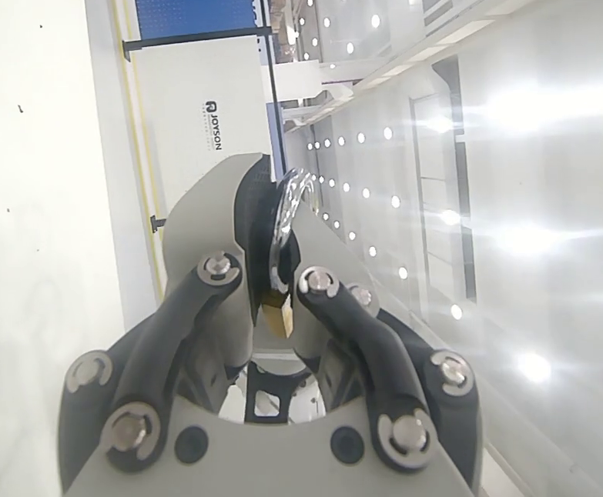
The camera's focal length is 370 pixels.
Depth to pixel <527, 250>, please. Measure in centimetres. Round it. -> Depth: 432 cm.
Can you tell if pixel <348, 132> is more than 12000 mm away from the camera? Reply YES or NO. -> NO.
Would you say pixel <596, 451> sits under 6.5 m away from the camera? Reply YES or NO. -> YES.
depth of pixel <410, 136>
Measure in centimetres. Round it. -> I'd estimate 546 cm.
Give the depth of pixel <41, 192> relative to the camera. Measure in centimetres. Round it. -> Maybe 34 cm.
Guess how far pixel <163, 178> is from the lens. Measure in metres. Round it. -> Looks like 2.89 m.
